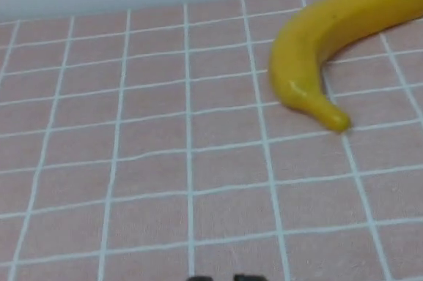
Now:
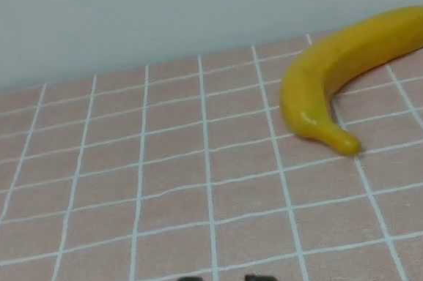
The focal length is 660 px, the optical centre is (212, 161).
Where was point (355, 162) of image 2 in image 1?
[343, 139]
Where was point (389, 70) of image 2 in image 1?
[383, 40]
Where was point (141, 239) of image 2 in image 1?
[115, 205]
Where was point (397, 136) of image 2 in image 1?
[387, 112]
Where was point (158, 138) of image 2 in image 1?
[138, 95]
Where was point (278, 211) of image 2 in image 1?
[259, 186]
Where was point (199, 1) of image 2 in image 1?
out of view
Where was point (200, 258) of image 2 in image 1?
[176, 230]
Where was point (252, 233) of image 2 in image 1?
[231, 206]
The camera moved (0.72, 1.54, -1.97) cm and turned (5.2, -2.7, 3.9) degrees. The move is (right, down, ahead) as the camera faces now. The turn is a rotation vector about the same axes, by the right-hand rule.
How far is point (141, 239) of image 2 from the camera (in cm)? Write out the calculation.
In image 1: (115, 205)
Lens distortion: small
With the camera's turn undone = (115, 205) rotated by (-5.2, 2.7, -3.9) degrees = (151, 271)
Disparity in y = 271 - 239 = 32 px
Pixels from centre = 271 - 161 = 110 px
Depth = (focal length * move down - pixels from centre * move ahead) / disparity = (660 * 1.54 - 110 * (-1.97)) / 32 = (1016.4 - (-216.7)) / 32 = 1233.1 / 32 = 38.5 cm
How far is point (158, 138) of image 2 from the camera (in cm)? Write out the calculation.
In image 1: (138, 95)
Lens distortion: small
With the camera's turn undone = (138, 95) rotated by (-5.2, 2.7, -3.9) degrees = (167, 159)
Disparity in y = 159 - 138 = 21 px
Pixels from centre = 159 - 161 = -2 px
Depth = (focal length * move down - pixels from centre * move ahead) / disparity = (660 * 1.54 - (-2) * (-1.97)) / 21 = (1016.4 - 3.94) / 21 = 1012.46 / 21 = 48.2 cm
